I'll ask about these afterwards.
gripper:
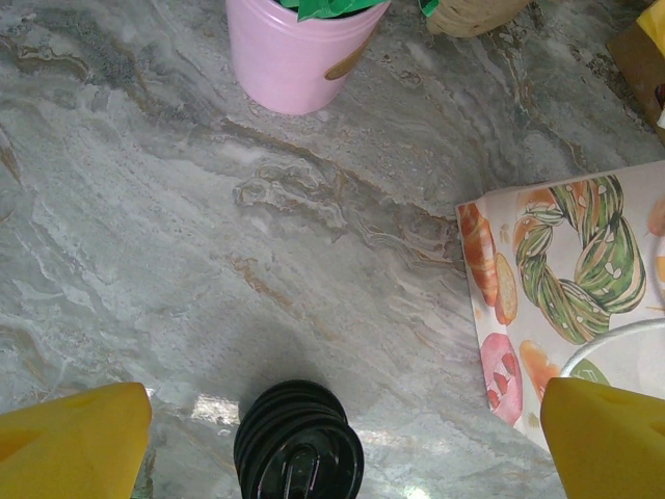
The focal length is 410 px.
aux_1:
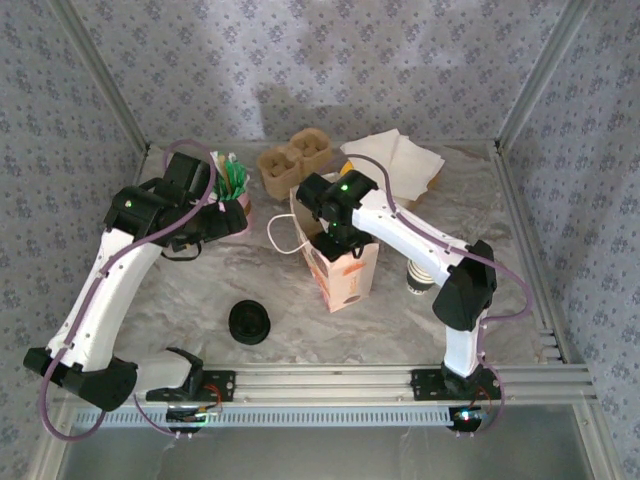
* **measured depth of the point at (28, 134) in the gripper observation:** 32.8 cm
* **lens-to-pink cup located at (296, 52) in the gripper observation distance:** 25.3 cm
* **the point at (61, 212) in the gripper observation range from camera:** 33.3 cm
